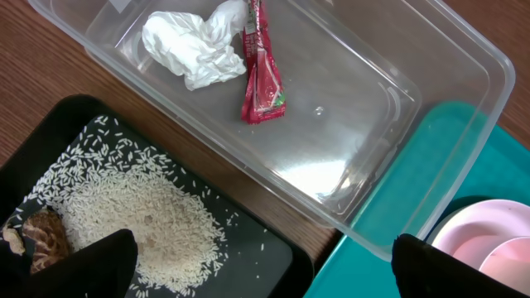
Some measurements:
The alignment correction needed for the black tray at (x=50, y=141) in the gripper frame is 19.0 centimeters to the left and 2.4 centimeters down.
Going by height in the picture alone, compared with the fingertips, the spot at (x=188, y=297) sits lower.
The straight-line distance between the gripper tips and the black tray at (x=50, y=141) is 23.8 centimeters.
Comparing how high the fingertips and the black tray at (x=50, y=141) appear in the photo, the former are lower.
